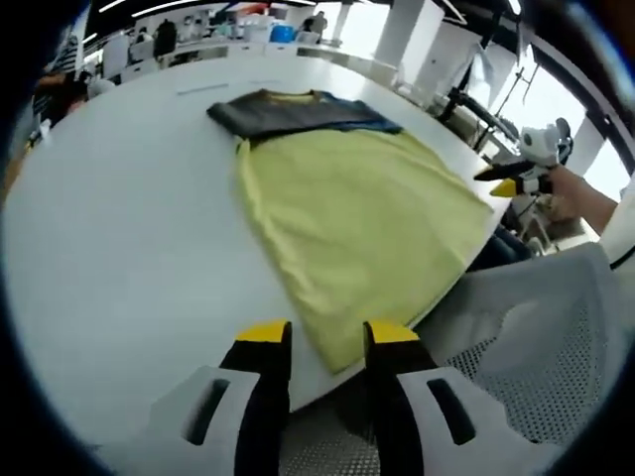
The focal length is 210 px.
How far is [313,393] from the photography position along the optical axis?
10.8 centimetres

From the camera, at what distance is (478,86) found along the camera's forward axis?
1.637 ft

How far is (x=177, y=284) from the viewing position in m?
0.122

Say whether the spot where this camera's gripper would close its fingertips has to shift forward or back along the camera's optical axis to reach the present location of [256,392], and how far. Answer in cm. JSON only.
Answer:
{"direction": "back", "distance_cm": 7.1}

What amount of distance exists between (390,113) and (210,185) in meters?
0.454

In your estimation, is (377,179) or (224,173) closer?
(224,173)

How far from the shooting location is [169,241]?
0.451 feet

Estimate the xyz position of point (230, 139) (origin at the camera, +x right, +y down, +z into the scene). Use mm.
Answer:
(-122, -121, 231)

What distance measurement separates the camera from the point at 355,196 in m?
0.215

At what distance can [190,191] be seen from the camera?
0.560ft

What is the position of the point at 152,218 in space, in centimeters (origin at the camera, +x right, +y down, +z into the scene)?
(-15.8, -1.4, 14.3)

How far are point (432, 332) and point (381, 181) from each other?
176mm

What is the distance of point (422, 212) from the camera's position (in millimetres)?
229

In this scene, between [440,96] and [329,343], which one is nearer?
[329,343]

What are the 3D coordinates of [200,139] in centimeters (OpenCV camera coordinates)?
(-16.4, -12.4, 22.1)

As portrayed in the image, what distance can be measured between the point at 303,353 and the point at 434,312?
130 millimetres

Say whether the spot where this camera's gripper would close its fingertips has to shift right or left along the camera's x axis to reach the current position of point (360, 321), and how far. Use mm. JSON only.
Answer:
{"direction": "right", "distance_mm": 28}

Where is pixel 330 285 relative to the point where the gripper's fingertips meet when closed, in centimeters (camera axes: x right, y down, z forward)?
(0.6, -1.3, 2.9)

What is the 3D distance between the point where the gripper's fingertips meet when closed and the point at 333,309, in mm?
20

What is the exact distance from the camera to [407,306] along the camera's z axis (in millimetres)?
158

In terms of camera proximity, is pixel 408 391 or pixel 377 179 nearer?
pixel 408 391

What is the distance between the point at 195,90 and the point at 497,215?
0.686m

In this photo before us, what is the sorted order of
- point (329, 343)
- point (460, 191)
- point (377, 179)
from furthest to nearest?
point (460, 191) → point (377, 179) → point (329, 343)

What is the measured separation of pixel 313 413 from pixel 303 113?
0.373 meters

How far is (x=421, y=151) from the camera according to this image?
0.338 meters

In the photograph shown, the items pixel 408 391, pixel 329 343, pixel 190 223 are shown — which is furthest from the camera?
pixel 190 223

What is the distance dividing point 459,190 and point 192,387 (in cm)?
38.6
